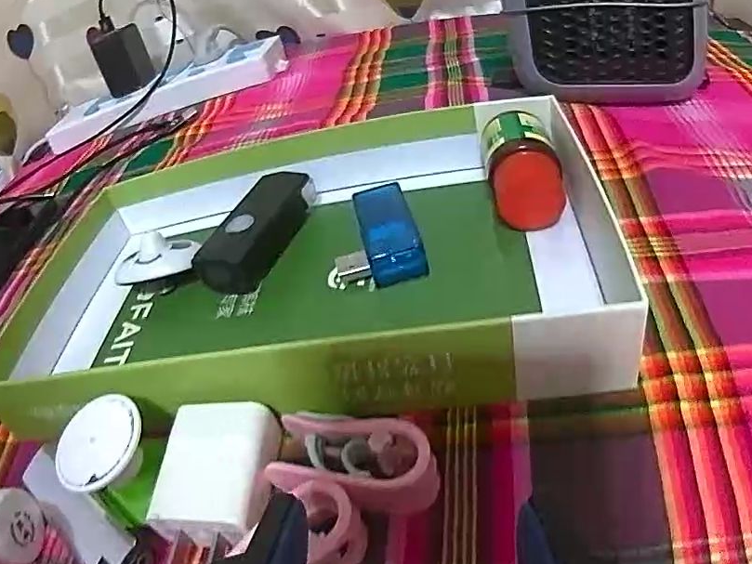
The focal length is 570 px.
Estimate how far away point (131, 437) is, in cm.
15.0
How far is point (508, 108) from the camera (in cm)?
23.9
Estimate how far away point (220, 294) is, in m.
0.235
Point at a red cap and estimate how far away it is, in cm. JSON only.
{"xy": [527, 179], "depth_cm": 20.5}
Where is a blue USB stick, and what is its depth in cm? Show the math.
Pixel: (388, 229)
Edge pixels: (361, 243), (416, 226)
Apparent size = sqrt((416 - 361)^2 + (243 - 226)^2) = 58 px
True size ≈ 2.2 cm
Distance = focal length * true size / apparent size = 570 * 2.2 / 58 = 21.6 cm
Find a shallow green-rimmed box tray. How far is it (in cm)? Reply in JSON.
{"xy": [67, 347], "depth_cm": 23.4}
